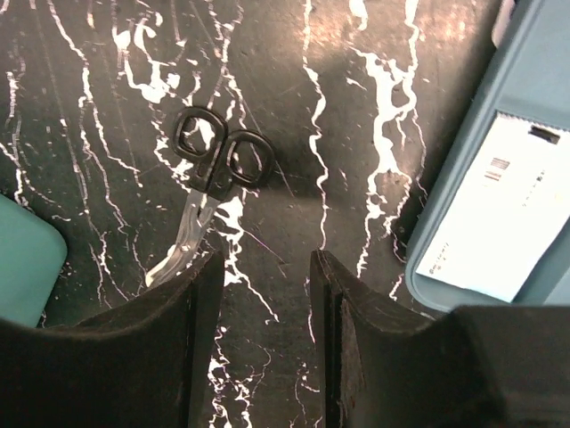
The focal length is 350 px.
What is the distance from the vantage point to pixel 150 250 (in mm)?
241

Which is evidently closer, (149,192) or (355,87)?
(355,87)

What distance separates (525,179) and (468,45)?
0.08 meters

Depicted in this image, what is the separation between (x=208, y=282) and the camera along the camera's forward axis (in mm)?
119

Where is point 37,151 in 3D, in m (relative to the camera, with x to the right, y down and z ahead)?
(-0.160, -0.043, 0.224)

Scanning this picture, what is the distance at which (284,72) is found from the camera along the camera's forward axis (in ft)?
0.61

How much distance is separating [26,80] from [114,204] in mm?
87

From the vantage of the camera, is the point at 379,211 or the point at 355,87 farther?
the point at 379,211

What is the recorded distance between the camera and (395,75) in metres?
0.18

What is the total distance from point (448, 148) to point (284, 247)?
0.366 feet

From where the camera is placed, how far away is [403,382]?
2.11 inches

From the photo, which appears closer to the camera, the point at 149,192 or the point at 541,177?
the point at 541,177

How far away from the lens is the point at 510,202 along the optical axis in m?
0.19

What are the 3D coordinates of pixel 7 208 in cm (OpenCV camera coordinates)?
(-18.6, -0.6, 23.1)

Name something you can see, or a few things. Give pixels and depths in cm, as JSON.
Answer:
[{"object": "scissors", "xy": [210, 178], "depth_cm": 21.1}]

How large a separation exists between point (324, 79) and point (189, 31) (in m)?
0.08

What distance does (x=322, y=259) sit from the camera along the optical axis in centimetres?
13.1

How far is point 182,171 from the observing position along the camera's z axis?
0.706ft
